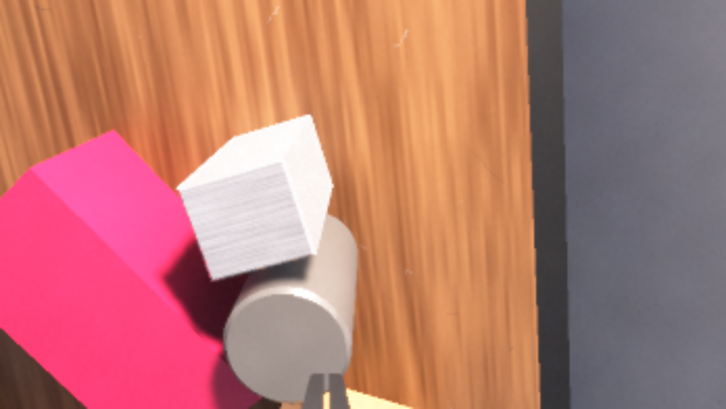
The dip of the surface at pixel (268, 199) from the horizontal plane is 0 deg.
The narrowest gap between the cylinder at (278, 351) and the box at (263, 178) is 0.6 cm.
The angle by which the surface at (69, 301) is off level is 0 deg.
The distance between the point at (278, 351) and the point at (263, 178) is 5.1 cm.
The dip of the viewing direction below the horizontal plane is 73 deg.
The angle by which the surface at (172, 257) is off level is 90 deg.
